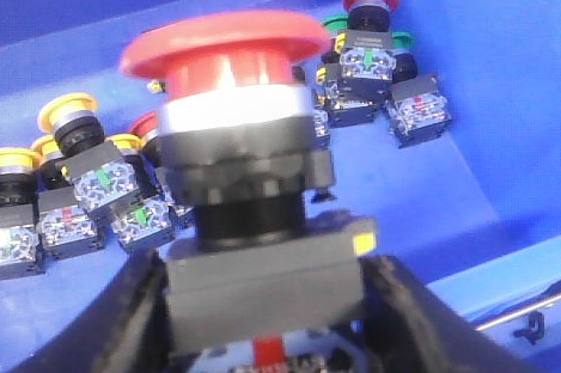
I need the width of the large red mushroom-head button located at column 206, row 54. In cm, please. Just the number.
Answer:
1.3
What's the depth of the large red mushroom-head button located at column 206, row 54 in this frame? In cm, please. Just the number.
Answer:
10.6
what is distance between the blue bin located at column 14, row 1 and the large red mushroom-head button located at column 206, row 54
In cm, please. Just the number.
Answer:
36.6
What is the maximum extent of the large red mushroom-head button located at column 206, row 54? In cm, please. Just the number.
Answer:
4.0
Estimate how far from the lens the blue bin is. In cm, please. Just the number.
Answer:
41.9
